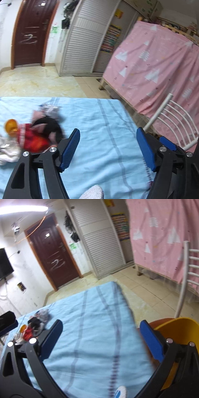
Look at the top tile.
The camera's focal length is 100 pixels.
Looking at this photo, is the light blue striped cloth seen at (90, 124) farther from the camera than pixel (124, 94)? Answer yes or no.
no
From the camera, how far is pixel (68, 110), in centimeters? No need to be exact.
28 centimeters
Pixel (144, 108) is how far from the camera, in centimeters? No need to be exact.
121 centimeters
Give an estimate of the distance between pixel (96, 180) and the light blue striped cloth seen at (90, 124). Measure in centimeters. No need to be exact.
15 centimeters
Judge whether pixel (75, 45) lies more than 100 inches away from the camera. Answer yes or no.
no
